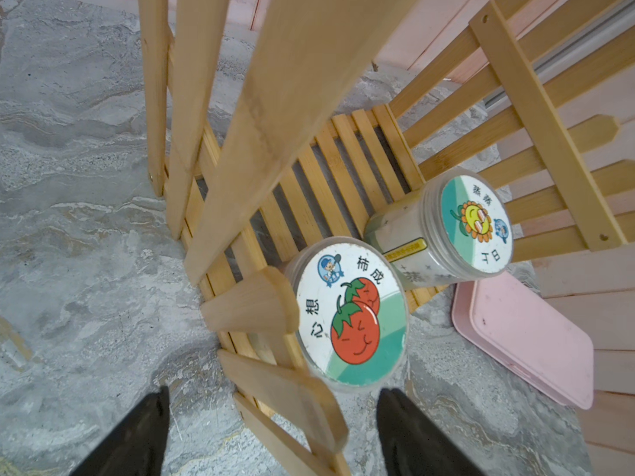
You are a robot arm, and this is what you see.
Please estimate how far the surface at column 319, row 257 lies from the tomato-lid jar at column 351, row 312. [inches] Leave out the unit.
1.3

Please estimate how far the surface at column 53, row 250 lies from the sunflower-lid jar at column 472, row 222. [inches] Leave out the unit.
12.1

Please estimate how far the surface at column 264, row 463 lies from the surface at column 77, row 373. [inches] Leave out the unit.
6.0

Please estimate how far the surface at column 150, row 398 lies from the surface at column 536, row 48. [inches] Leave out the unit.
13.0

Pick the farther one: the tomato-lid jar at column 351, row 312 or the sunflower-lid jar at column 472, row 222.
sunflower-lid jar

